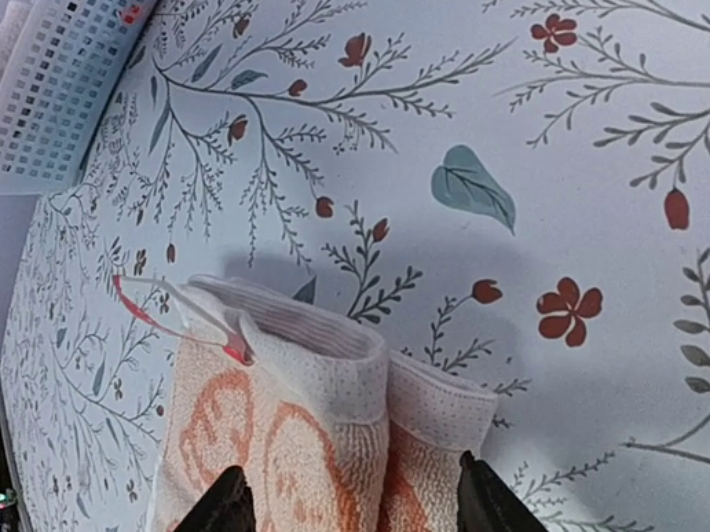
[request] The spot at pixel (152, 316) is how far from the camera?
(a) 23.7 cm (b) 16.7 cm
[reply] (a) 23.7 cm
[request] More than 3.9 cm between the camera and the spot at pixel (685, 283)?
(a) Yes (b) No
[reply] (a) Yes
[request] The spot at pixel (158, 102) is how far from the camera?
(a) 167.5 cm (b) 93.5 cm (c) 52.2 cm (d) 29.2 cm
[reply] (d) 29.2 cm
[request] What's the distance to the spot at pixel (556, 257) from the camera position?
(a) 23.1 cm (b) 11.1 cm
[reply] (b) 11.1 cm
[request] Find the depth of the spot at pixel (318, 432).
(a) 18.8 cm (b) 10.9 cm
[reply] (b) 10.9 cm
